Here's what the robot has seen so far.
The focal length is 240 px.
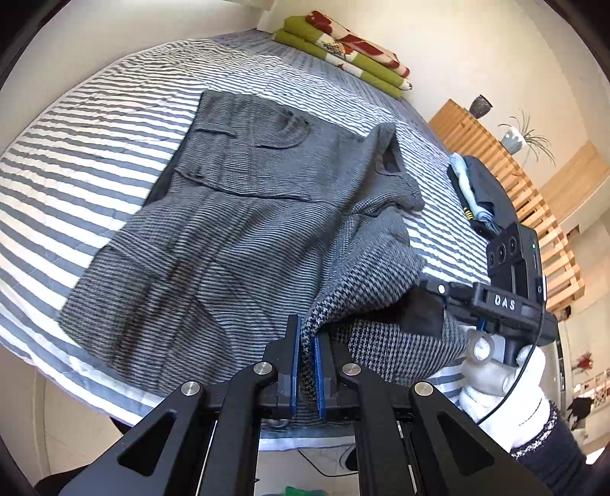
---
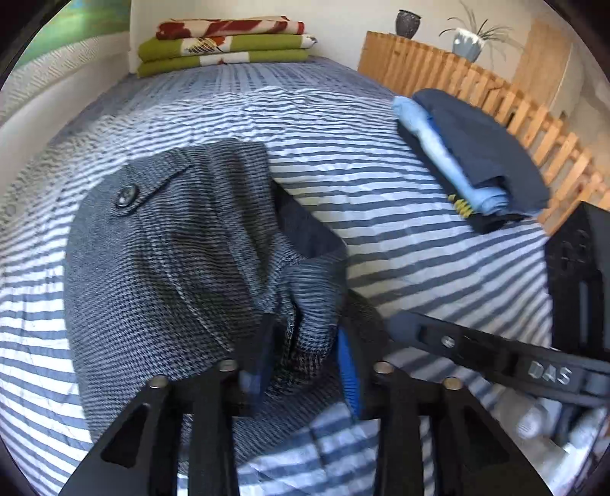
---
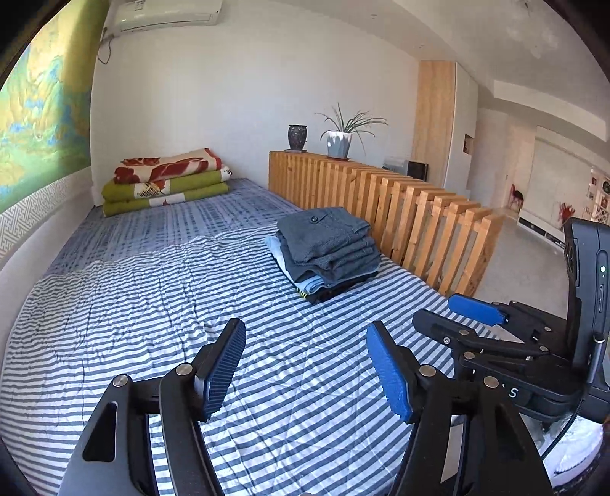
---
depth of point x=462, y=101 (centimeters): 237.7
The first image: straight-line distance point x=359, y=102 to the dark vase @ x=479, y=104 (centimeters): 112.6
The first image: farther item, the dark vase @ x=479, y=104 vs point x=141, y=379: dark vase @ x=479, y=104
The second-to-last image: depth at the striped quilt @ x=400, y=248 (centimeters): 25.8
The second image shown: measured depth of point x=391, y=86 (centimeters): 84.6
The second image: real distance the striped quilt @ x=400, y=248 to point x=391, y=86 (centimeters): 105.0
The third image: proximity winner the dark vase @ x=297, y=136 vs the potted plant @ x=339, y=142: potted plant
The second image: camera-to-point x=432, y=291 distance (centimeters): 23.2
